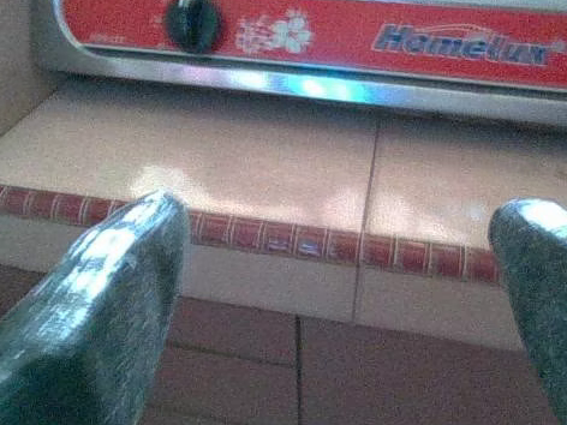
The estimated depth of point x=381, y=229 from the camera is 30 centimeters.
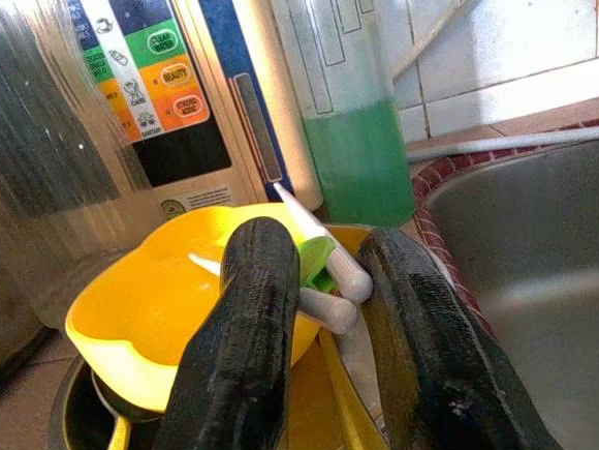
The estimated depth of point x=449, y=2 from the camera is 39 centimeters.
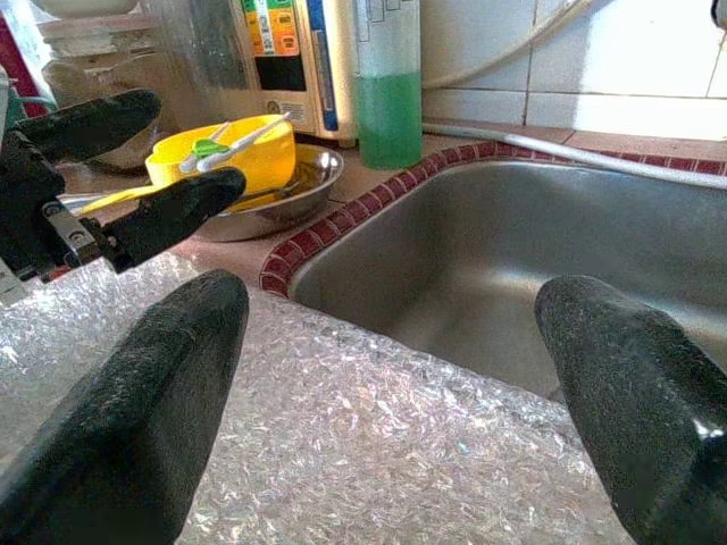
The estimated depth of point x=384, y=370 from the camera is 17 centimeters.
